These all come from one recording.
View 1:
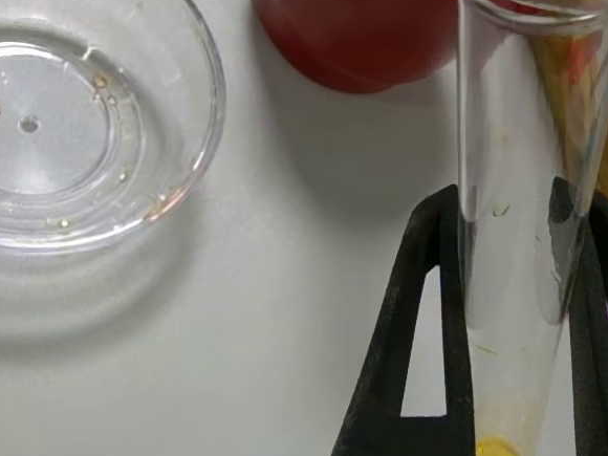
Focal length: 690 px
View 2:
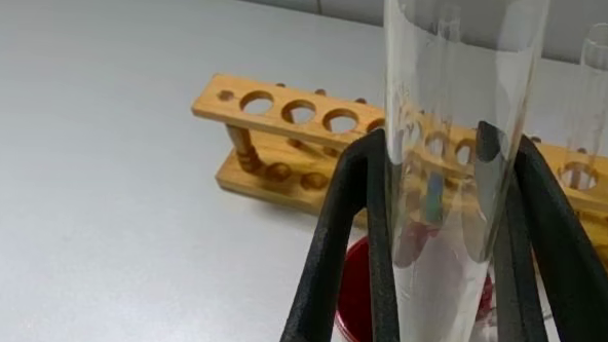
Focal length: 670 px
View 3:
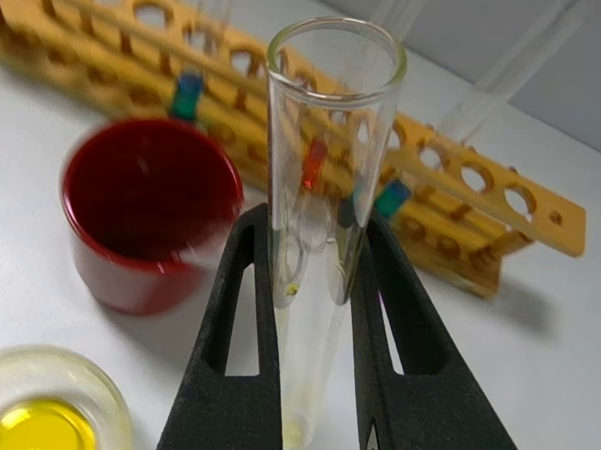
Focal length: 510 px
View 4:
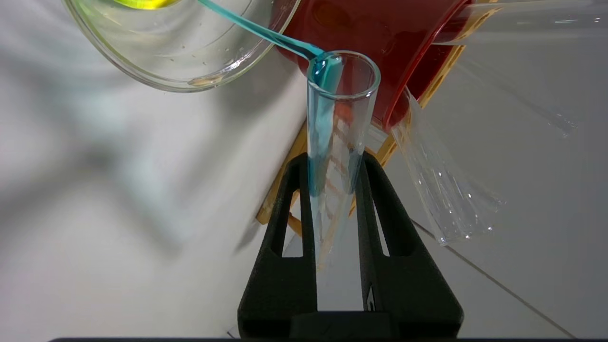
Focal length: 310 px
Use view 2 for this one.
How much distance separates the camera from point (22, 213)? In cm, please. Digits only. 52.8
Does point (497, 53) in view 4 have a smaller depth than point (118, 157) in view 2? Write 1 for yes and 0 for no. 1
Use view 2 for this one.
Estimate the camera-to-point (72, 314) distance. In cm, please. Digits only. 46.0
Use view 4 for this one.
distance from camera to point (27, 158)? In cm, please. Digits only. 11.5
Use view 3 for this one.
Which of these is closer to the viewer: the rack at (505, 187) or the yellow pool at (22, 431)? yellow pool
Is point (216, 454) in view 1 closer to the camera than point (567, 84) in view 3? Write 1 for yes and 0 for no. 1
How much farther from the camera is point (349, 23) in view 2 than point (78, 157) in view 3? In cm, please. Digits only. 41.1
